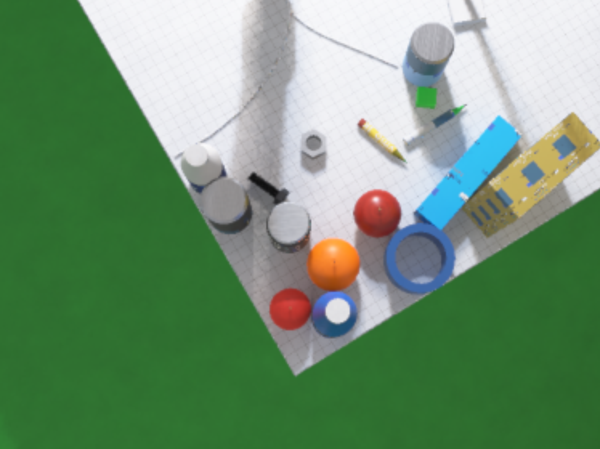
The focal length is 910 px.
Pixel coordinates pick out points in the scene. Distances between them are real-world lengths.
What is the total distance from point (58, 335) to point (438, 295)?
92.1 centimetres

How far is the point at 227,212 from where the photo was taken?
49.96 inches

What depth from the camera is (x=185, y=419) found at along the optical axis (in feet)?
7.28

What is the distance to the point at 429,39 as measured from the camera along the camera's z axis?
4.279 feet

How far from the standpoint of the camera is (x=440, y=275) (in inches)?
52.38

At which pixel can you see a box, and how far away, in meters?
(531,175), 1.185 meters

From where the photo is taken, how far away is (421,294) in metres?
1.37

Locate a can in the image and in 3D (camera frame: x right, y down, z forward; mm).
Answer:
(227,206), at (-99, -26, 1270)

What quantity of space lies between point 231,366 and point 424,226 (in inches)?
39.99

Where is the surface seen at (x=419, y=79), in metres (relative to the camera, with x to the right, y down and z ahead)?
(0.185, -0.223, 1.381)

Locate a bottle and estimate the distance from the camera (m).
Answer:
[201, 165], 1.231 m

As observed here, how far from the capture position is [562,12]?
143.8 centimetres

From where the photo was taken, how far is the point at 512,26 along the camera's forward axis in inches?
56.47

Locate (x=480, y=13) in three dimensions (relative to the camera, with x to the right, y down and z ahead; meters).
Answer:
(0.289, -0.337, 1.422)

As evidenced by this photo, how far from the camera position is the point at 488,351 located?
2237 mm
